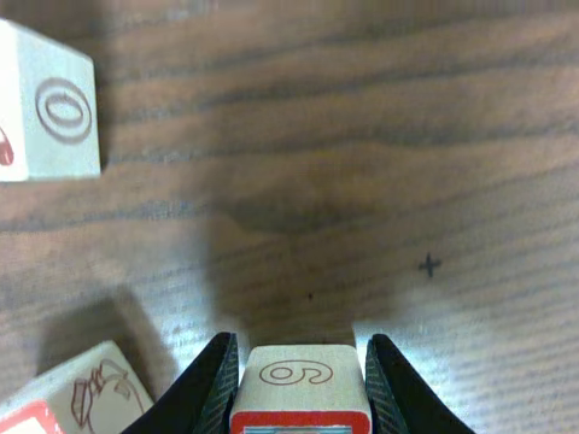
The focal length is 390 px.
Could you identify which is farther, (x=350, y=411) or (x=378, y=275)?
(x=378, y=275)

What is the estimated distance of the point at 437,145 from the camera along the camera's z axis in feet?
0.331

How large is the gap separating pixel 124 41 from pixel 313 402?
0.324 ft

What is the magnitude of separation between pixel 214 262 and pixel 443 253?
0.062 meters

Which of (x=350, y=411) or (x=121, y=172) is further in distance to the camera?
(x=121, y=172)

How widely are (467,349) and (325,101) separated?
7.8 cm

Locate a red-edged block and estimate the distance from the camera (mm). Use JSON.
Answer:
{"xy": [298, 385], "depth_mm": 84}

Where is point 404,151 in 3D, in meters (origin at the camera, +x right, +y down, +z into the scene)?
(0.030, -0.017, 0.102)

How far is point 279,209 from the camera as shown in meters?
0.106

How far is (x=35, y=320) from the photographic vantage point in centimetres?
11.5

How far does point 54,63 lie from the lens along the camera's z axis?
0.284ft

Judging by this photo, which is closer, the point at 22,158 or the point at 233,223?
the point at 22,158

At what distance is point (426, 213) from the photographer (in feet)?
0.339

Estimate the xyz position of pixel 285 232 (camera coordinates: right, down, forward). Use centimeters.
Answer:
(-0.1, 0.4, 10.6)

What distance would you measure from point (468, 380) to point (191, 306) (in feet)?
0.265

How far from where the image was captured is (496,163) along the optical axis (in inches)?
3.96

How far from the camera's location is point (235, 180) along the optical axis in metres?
0.106

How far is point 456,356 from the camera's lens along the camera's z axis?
0.108 m
